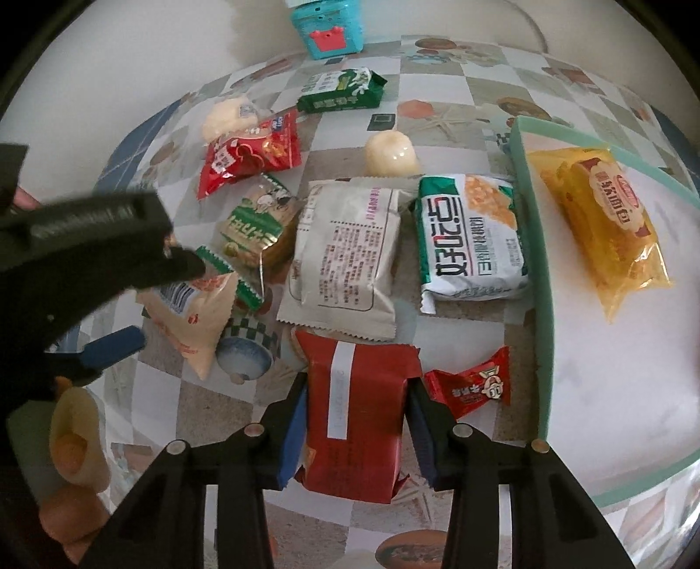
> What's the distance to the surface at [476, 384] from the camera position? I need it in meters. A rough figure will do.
Approximately 0.11 meters
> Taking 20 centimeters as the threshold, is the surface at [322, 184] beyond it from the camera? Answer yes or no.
No
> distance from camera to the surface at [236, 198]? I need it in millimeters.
Approximately 185 millimeters
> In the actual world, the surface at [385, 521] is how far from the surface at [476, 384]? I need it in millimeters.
Approximately 89 millimeters
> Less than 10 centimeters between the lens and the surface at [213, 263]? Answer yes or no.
No
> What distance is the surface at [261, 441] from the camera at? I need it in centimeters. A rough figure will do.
Approximately 7 centimeters
